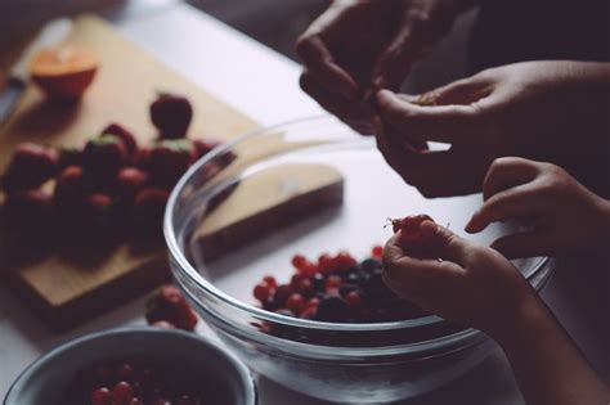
1. For this image, determine the depth of the spot at pixel column 341, row 7. In inches, please. Leave out the unit.
39.4
2. For this image, determine the depth of the glass bowl rim. In inches, please. Leave out the unit.
31.6
3. For this image, determine the depth of the red strawberry located at column 170, row 309. In inches, please. Leave out the unit.
36.1
4. For this image, determine the depth of the spot at pixel column 201, row 70. In inches, please. Leave out the unit.
49.8
5. For this image, determine the depth of the spot at pixel column 86, row 103. In inches, please. Leave out the unit.
46.8
